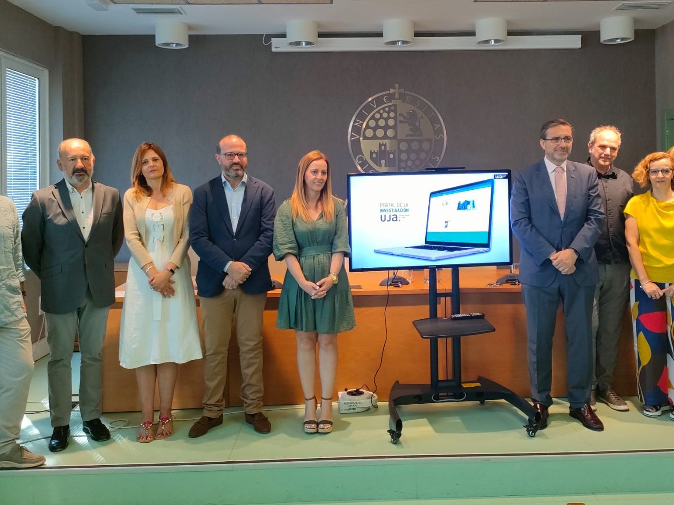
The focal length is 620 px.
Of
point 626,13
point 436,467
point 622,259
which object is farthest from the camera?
point 626,13

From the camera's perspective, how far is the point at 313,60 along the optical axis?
6.03 m

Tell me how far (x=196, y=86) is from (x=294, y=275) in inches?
139

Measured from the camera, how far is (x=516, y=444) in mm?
3082

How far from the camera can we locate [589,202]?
3289 millimetres

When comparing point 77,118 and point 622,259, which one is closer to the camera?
point 622,259

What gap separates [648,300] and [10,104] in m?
4.84

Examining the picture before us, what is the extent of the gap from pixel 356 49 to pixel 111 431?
4086 mm

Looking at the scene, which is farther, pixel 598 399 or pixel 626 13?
pixel 626 13

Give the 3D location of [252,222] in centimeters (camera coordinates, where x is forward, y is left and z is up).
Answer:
(333, 45, 16)

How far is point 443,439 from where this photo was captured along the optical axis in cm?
318

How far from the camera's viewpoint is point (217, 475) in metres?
2.93

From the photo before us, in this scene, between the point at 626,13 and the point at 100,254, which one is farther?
the point at 626,13

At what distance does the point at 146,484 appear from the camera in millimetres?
2921

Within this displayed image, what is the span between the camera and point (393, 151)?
19.8 ft

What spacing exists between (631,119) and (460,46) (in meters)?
1.83

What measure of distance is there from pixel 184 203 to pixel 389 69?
336 centimetres

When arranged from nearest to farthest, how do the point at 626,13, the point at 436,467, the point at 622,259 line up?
1. the point at 436,467
2. the point at 622,259
3. the point at 626,13

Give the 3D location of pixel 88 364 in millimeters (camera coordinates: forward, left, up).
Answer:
(3318, 1306, -590)

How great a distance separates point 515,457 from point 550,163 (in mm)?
1530

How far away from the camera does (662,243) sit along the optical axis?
3309 millimetres

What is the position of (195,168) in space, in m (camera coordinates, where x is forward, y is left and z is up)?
(6.12, 1.38, 0.82)

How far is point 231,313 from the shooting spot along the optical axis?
3.41 m
